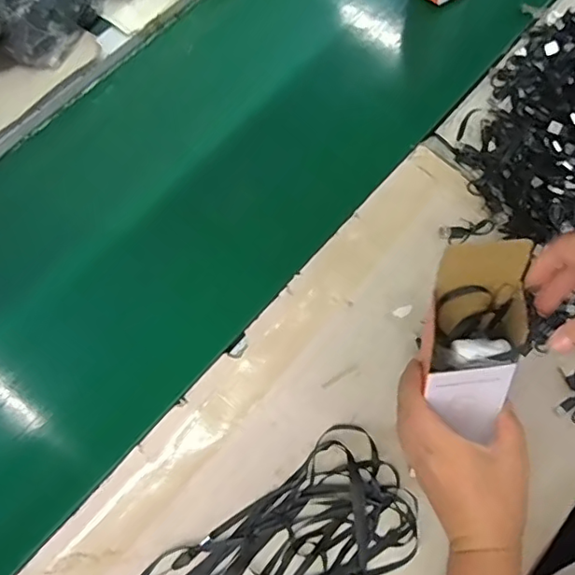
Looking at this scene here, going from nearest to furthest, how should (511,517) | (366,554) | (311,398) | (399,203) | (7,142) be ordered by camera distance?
(511,517) → (366,554) → (311,398) → (399,203) → (7,142)

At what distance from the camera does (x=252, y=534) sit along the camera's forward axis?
1.728ft

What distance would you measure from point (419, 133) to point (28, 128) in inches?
27.06

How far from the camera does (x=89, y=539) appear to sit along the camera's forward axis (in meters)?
0.535

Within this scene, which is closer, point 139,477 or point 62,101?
point 139,477

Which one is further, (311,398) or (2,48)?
(2,48)

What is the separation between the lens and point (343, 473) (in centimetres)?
53.0

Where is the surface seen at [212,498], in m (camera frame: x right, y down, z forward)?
(-0.070, 0.199, 0.544)

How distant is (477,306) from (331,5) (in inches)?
30.68

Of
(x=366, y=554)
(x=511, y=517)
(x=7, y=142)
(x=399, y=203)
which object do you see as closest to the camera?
(x=511, y=517)

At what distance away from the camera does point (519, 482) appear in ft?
1.305

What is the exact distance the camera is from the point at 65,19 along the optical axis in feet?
2.502

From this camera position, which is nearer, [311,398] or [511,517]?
[511,517]

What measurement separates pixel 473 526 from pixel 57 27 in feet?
2.462

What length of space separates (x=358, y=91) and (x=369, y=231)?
0.535 metres

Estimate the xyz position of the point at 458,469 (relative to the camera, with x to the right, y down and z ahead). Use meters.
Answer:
(0.119, 0.127, 0.394)

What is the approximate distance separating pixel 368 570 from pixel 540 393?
0.782 feet

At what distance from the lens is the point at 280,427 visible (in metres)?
0.571

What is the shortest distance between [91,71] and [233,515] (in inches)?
23.15

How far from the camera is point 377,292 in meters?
0.621

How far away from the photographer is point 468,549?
39.5 cm

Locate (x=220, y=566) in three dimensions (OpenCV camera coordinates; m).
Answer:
(-0.059, 0.250, 0.517)

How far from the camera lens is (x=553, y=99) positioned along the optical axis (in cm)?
67.8
